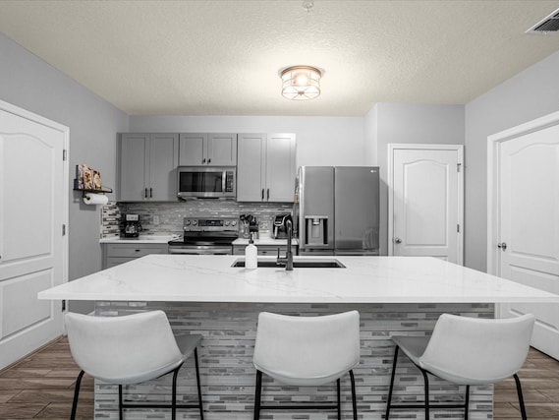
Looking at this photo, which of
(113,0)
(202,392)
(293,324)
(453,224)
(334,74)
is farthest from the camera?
(453,224)

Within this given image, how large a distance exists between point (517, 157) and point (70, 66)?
14.0ft

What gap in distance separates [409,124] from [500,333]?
3285 millimetres

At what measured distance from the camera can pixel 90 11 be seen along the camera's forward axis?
7.74 ft

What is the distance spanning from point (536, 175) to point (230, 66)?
289 centimetres

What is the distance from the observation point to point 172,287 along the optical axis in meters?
1.63

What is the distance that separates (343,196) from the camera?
398 cm

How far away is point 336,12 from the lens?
233cm

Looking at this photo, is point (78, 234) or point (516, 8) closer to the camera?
point (516, 8)

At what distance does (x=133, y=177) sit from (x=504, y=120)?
428 centimetres

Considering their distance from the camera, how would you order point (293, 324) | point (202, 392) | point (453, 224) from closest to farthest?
1. point (293, 324)
2. point (202, 392)
3. point (453, 224)

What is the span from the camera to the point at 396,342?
5.77 feet

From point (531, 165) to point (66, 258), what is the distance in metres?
4.44

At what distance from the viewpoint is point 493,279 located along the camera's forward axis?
6.19 feet

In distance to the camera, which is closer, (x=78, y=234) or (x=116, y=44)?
(x=116, y=44)

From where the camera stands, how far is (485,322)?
1.42 meters

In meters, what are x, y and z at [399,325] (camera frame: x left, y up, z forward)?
(-0.63, -0.61, 1.88)

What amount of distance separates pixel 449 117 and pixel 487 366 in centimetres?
353

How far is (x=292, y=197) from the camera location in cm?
458

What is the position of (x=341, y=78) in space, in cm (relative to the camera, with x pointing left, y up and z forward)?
(-60, 128, 346)

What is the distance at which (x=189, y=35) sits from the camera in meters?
2.66

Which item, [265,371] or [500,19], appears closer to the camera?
[265,371]

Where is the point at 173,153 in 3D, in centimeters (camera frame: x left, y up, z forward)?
(136, 72, 460)
